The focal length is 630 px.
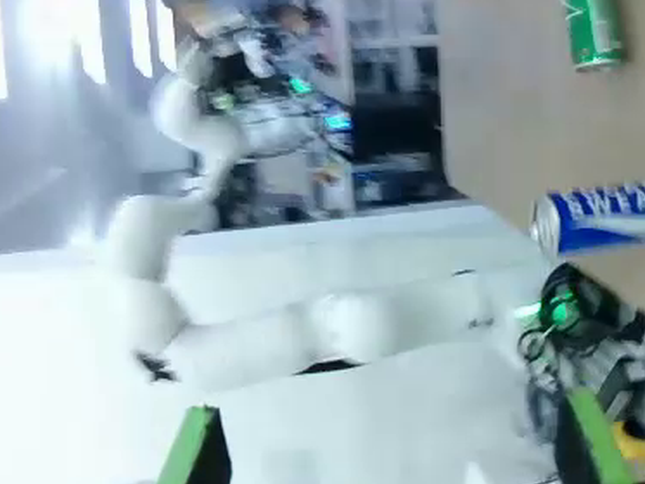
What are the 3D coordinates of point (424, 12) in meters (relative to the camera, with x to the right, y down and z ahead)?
(0.574, -1.301, 3.368)

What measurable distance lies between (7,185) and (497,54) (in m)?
2.998

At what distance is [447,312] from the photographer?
0.942 meters

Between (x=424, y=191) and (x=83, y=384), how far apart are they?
2.233 m

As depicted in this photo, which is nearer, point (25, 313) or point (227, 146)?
point (227, 146)

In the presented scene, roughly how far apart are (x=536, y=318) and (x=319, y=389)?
1.396 metres

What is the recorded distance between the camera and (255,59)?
1028mm

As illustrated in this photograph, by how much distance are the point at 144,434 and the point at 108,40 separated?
130.10 inches

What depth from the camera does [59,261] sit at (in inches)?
81.60

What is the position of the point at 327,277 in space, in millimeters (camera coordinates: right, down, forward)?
(16, 115, 2032)

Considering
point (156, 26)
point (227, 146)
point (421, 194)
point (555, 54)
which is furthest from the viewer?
point (156, 26)

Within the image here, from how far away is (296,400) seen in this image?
87.48 inches

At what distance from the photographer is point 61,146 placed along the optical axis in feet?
12.789

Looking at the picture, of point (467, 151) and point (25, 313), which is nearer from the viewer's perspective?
point (467, 151)

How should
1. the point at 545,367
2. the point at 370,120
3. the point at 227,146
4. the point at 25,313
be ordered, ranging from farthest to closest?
the point at 370,120 → the point at 25,313 → the point at 227,146 → the point at 545,367

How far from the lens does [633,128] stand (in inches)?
20.12

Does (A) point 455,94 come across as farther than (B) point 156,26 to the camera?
No

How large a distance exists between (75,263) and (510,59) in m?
1.728

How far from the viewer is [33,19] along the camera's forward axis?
11.499ft

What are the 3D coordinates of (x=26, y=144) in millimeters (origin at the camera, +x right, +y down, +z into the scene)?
(-1746, -557, 3388)

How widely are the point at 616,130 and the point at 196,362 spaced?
26.63 inches

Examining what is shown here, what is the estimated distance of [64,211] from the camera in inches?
152.53

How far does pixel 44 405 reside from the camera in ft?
7.093
